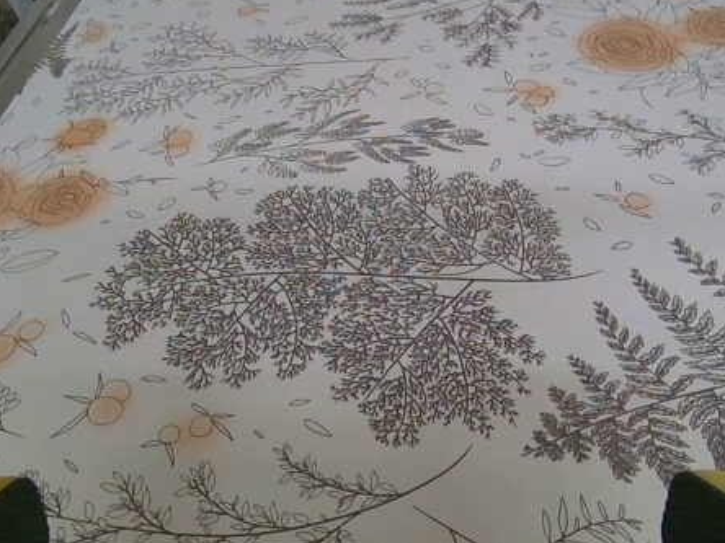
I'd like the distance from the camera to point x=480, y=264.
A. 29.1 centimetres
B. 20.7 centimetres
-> B.
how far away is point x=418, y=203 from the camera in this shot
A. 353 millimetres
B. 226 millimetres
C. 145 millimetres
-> B.
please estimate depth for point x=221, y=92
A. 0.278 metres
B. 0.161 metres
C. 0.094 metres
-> A.
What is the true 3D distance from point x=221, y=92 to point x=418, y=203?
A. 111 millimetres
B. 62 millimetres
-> A.
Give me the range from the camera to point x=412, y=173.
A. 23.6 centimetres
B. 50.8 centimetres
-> A.
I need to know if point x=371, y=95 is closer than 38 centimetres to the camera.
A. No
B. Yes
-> B.
